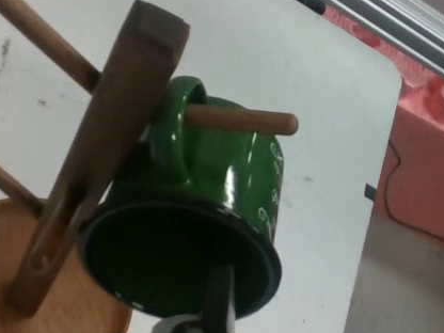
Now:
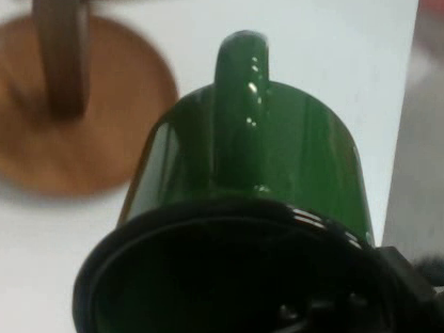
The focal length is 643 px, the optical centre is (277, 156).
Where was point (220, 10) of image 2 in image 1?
hidden
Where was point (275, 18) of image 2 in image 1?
hidden
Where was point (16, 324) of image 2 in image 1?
out of view
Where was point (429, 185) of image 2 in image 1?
out of view
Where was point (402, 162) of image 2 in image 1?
out of view
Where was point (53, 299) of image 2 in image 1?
out of view
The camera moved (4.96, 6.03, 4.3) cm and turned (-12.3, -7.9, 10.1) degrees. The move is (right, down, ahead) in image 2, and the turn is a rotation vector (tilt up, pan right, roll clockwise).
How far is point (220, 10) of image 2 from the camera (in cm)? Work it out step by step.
Same point in image 1: hidden, so can't triangulate
Depth ≈ 53.1 cm
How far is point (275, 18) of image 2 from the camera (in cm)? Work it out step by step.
Same point in image 1: hidden, so can't triangulate
Depth ≈ 54.2 cm
